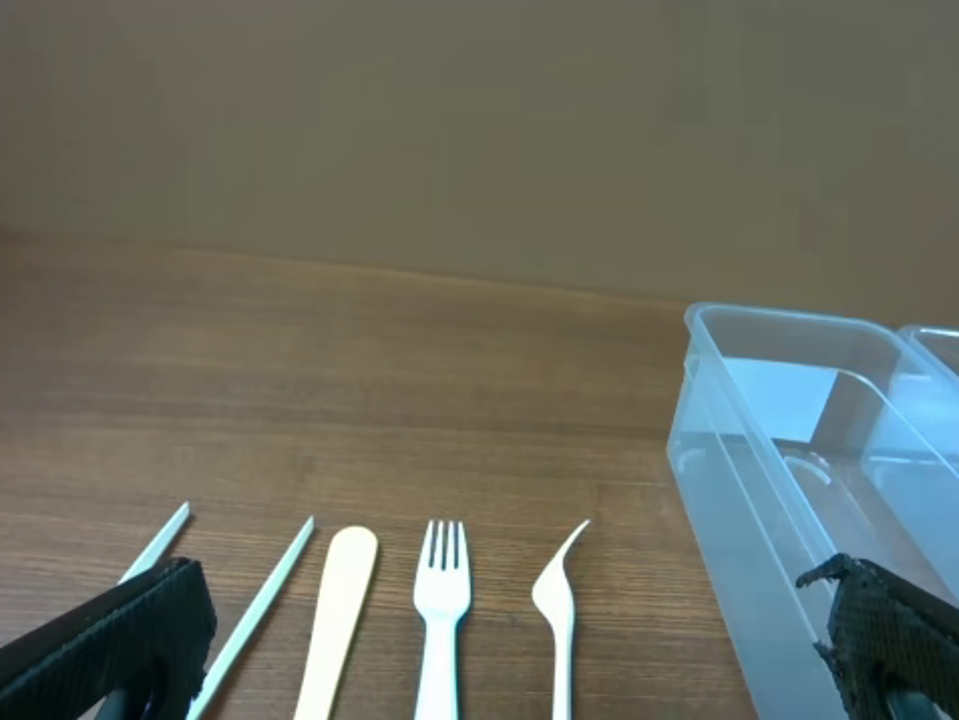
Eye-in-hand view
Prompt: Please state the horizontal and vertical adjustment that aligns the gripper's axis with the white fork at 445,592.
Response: Left: 3.6 centimetres and down: 15.7 centimetres.

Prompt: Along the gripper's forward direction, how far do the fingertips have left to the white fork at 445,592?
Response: ~15.2 centimetres.

